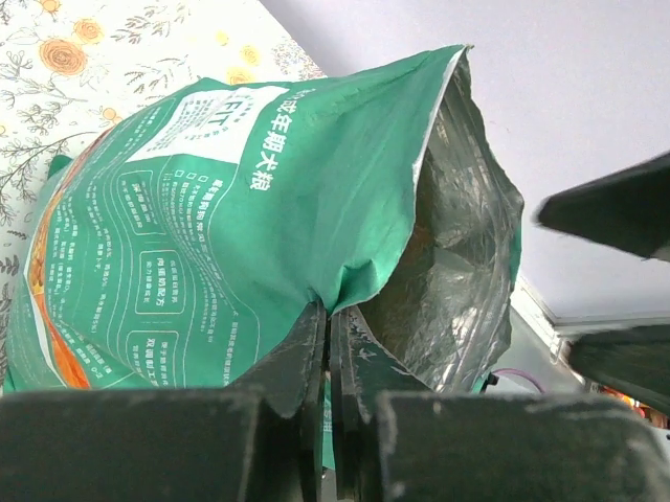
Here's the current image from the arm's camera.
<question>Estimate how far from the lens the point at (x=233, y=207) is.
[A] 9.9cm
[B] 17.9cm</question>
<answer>B</answer>
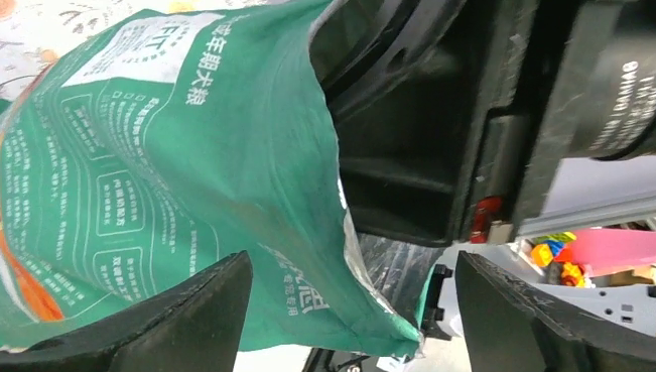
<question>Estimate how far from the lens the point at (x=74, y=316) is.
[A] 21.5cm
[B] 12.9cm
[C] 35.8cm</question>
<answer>A</answer>
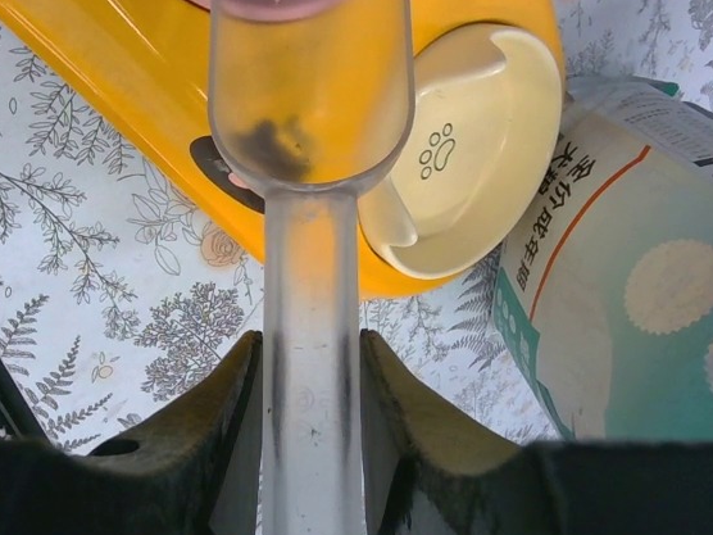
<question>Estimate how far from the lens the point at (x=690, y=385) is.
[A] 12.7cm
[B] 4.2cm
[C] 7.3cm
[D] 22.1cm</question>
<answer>D</answer>
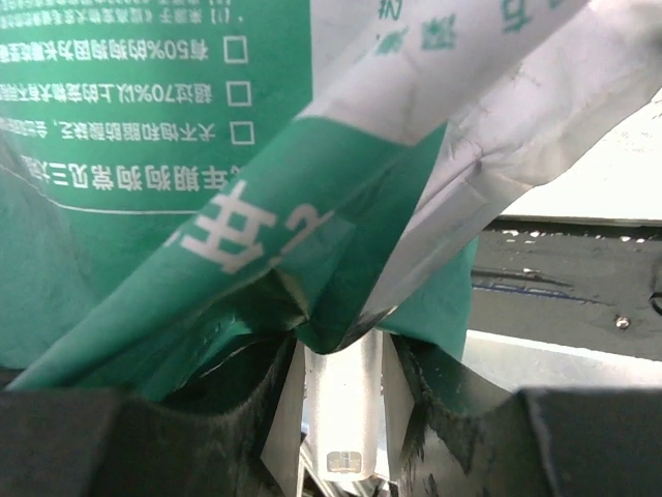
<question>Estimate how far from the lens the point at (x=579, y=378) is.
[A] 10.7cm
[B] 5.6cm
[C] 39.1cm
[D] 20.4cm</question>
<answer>C</answer>
